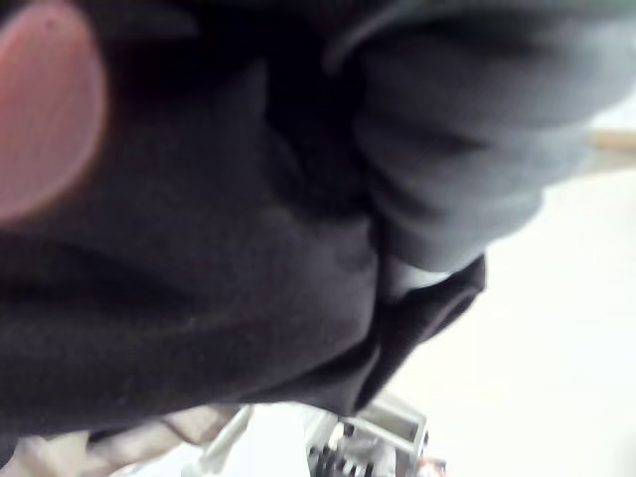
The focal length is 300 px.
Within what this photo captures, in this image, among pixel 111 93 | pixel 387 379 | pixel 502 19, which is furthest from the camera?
pixel 387 379

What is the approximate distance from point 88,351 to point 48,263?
0.018 m

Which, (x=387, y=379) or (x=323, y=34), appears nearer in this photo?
(x=323, y=34)

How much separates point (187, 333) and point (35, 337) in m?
0.025

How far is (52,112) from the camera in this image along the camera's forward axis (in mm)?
65

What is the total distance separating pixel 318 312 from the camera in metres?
0.071

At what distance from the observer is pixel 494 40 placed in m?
0.038

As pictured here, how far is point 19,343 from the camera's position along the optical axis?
0.171 feet

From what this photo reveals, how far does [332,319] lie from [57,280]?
0.055m

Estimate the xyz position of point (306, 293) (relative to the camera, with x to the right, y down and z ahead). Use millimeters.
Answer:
(-5, 10, 67)

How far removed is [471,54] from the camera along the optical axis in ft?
0.130

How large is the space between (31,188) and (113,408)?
0.149ft

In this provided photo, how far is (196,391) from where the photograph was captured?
0.067m

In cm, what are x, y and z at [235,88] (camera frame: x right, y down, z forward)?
(-1.7, -2.9, 5.5)

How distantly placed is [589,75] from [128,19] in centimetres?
7.2

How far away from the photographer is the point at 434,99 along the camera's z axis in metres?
0.045

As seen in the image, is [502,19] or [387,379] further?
[387,379]

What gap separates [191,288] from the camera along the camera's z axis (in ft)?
0.202

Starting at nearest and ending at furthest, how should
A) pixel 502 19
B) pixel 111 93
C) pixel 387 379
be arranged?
pixel 502 19 < pixel 111 93 < pixel 387 379

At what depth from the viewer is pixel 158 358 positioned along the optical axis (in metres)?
0.062

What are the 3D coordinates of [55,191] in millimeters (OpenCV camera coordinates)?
(-50, -10, 54)

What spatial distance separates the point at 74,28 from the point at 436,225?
87mm
